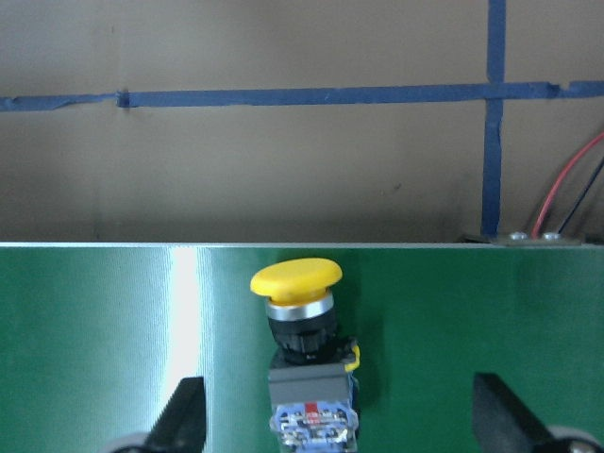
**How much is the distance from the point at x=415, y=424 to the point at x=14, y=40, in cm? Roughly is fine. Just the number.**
35

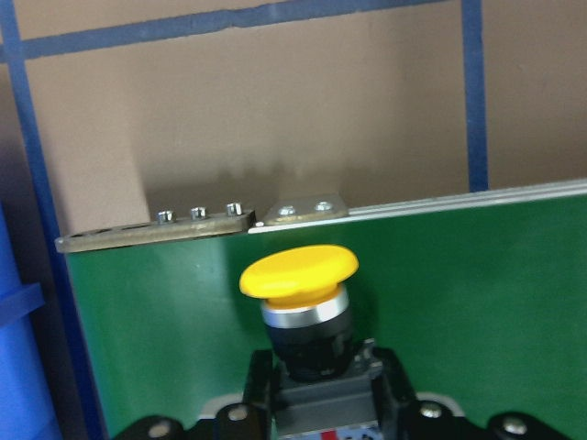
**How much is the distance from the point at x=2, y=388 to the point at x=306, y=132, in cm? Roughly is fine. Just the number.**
21

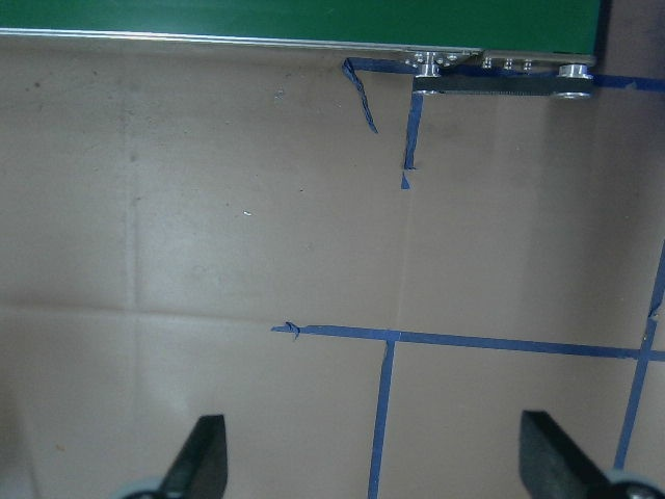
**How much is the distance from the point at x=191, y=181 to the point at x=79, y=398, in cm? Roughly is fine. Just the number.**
25

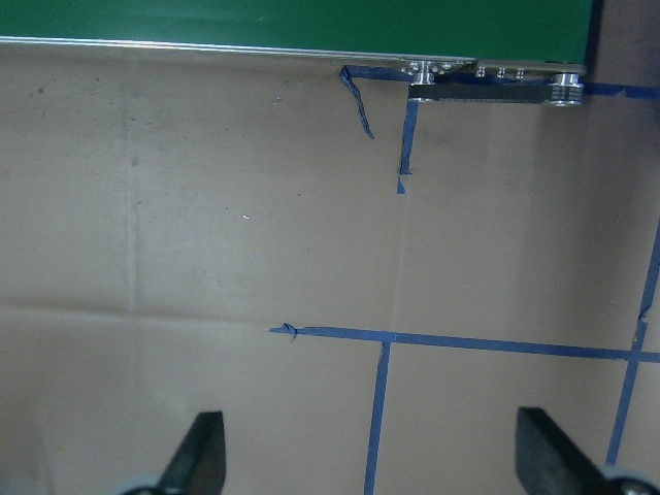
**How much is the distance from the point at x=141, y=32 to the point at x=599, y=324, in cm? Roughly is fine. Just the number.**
47

